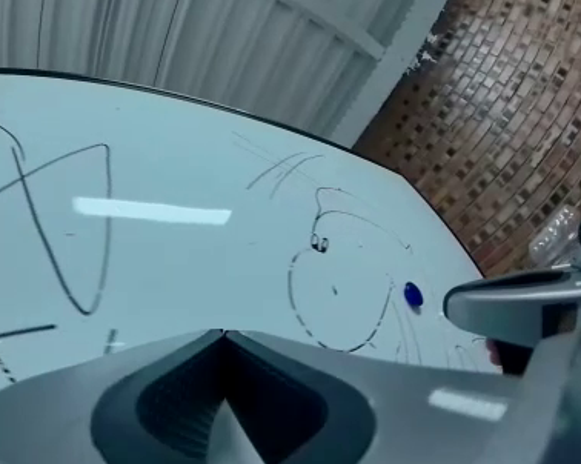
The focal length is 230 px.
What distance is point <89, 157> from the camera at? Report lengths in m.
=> 0.132 meters.
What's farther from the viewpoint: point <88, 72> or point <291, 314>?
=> Point <88, 72>.
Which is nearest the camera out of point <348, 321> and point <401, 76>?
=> Point <348, 321>.
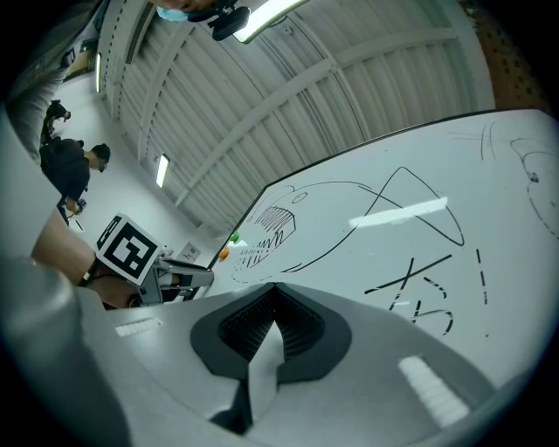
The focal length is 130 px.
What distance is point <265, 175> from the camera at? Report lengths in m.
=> 1.875 meters.
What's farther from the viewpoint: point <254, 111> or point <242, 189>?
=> Point <242, 189>.
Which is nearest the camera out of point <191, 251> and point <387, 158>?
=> Point <387, 158>.
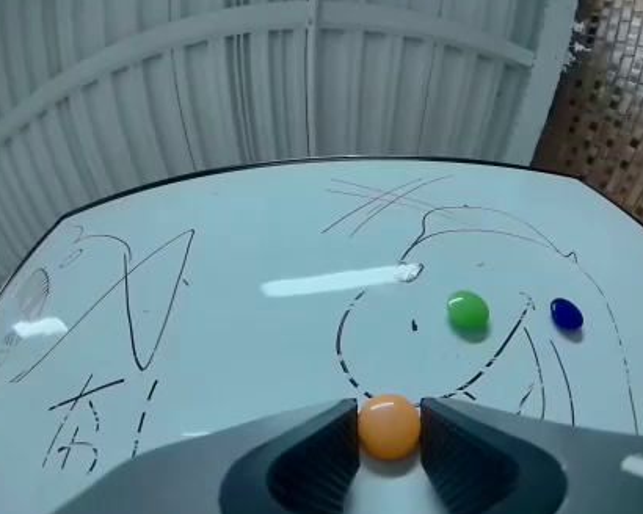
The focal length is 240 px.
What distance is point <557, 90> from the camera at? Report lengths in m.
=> 0.763 meters.
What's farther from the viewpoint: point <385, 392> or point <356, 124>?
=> Point <356, 124>.
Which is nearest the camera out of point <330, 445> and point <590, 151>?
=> Point <330, 445>.
